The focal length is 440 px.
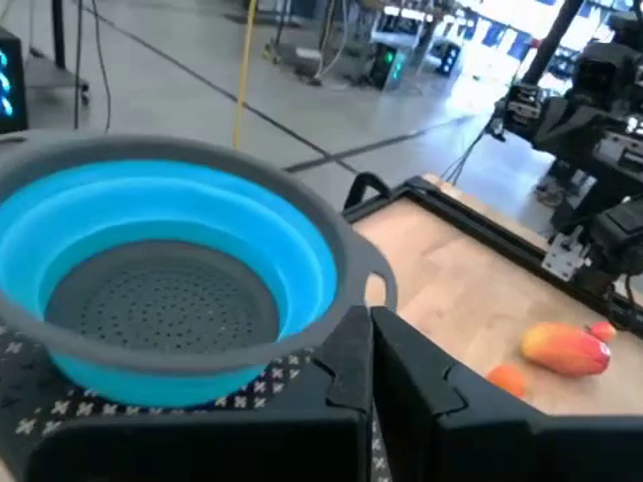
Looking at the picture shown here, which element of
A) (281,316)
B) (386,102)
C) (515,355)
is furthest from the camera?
(386,102)

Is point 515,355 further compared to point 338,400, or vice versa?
point 515,355

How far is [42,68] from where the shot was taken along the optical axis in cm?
259.1

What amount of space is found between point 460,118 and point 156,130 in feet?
11.844

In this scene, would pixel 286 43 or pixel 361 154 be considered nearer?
pixel 361 154

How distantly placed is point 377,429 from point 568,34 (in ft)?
4.183

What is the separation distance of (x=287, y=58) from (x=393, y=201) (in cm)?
433.1

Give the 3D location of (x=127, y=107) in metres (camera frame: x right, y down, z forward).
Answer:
(-1.248, -0.860, 2.805)

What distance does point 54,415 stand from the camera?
0.212m

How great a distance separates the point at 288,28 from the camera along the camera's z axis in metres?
5.394

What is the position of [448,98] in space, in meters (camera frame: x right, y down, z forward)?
(1.614, -1.816, 5.503)

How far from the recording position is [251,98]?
3.611 meters

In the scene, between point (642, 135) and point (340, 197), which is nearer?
point (642, 135)

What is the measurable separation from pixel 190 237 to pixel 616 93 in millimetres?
502

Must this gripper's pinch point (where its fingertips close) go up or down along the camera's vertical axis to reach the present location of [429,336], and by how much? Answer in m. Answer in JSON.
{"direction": "down", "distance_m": 0.103}

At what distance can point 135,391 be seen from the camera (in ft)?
0.665

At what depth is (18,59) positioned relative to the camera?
200.5cm

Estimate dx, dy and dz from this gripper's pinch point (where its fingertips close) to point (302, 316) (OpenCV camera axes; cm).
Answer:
(-2.3, 2.5, 14.8)

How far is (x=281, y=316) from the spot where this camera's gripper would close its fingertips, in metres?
0.182

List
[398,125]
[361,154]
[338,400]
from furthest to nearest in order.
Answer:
[398,125] → [361,154] → [338,400]

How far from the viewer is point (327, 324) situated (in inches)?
7.90

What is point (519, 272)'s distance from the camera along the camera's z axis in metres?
0.755

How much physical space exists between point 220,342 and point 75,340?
0.395 ft

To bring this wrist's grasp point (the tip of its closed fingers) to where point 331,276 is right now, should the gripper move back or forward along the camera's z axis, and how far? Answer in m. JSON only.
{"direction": "forward", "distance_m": 0.148}

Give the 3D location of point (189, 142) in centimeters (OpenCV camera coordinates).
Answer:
(-9.4, -7.0, 31.1)

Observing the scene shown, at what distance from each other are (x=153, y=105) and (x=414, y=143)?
2.190 meters

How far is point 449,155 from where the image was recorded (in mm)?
3902
